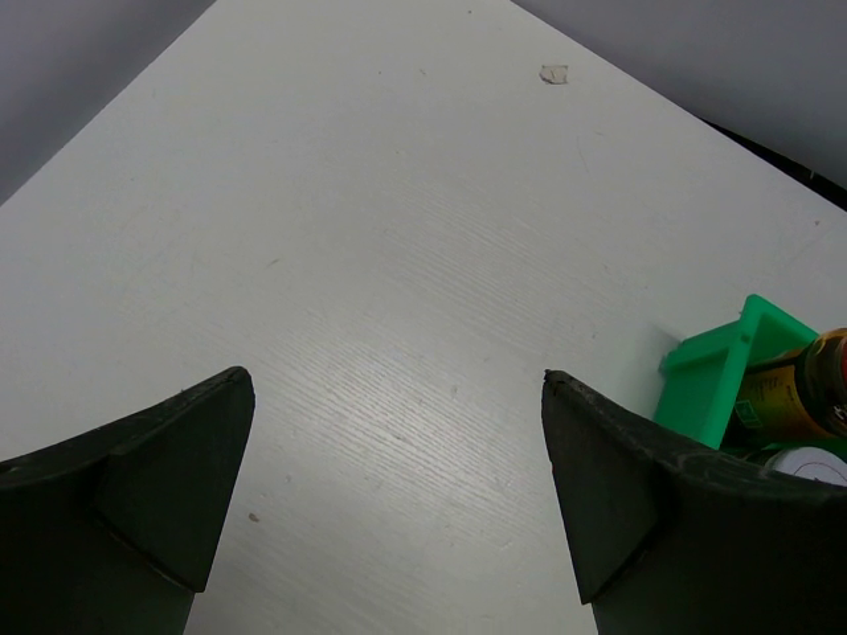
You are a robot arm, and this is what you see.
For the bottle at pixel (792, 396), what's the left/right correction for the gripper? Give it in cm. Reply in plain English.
The arm's lateral step to align the jaws with the bottle at pixel (792, 396) is 22.8 cm right.
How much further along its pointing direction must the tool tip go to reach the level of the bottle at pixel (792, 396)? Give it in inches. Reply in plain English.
Along where the gripper points, the separation between its tips and the bottle at pixel (792, 396) is 3.1 in.
